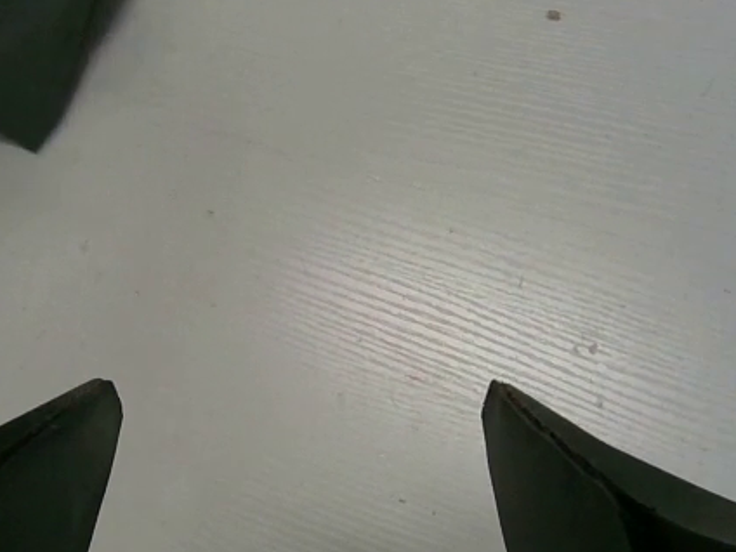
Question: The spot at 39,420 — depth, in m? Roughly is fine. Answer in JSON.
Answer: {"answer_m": 0.11}

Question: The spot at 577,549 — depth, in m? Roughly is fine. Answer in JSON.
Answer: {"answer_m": 0.10}

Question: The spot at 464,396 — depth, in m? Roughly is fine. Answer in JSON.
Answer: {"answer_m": 0.29}

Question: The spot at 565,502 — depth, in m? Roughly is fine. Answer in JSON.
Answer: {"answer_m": 0.10}

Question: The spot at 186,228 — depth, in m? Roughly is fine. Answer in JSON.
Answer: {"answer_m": 0.34}

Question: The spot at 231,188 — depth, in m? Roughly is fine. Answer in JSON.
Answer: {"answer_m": 0.34}

